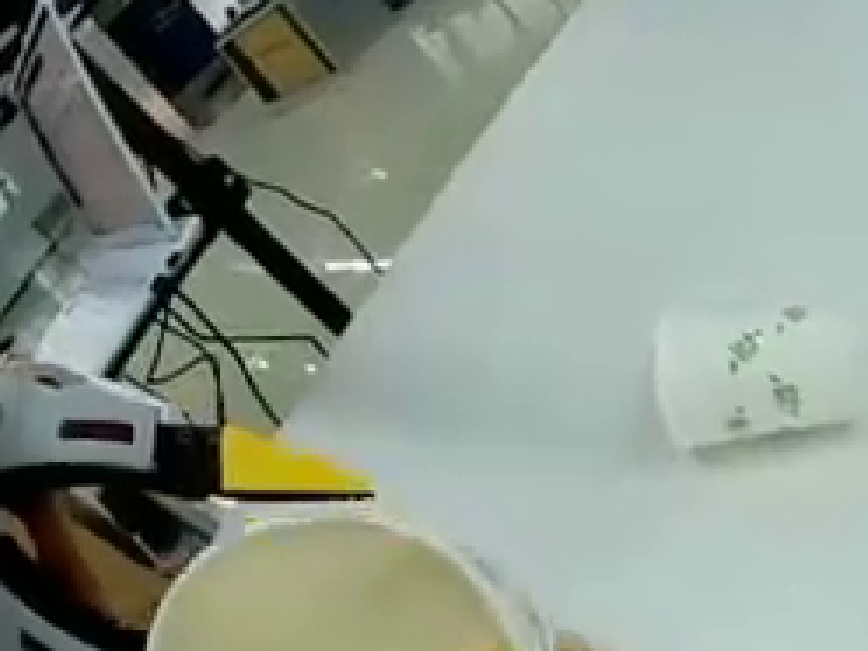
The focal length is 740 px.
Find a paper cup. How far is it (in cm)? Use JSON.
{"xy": [740, 376], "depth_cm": 30.7}
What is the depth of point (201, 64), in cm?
544.0
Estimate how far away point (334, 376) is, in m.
0.609
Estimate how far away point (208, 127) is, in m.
5.644
